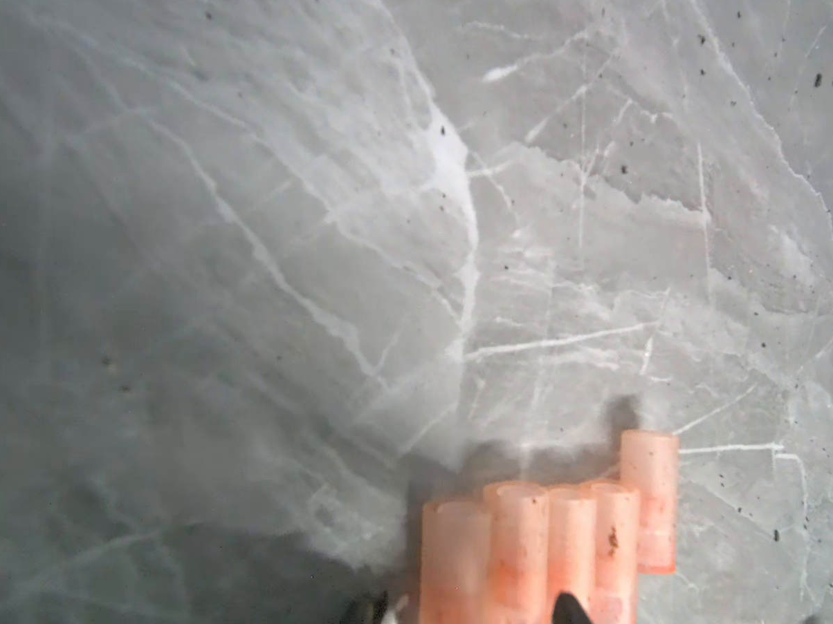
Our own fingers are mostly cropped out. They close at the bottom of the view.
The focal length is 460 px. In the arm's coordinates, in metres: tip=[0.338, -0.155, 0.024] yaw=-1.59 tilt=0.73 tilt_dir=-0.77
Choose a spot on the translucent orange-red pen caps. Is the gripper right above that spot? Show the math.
Translucent orange-red pen caps: at (548, 549)
Going straight down, the gripper lands at: (466, 613)
Error right in the image ≈ 0.022 m
Error up in the image ≈ 0.008 m
Image right, in the arm's axes = (cos(yaw), sin(yaw)) = (cos(-1.59), sin(-1.59)) = (-0.019, -1.000)
Image up, in the arm's axes = (-sin(yaw), cos(yaw)) = (1.000, -0.019)
Move = error right · image right + error up · image up = 0.022 · (-0.019, -1.000) + 0.008 · (1.000, -0.019) = (0.008, -0.022) m
Goal = tip + move = (0.338, -0.155) + (0.008, -0.022) = (0.346, -0.177) m
Distance to move = √(0.008² + (-0.022)²) = 0.023 m
Lined up (within 0.02 m)? 0.023 ≥ 0.02, so no
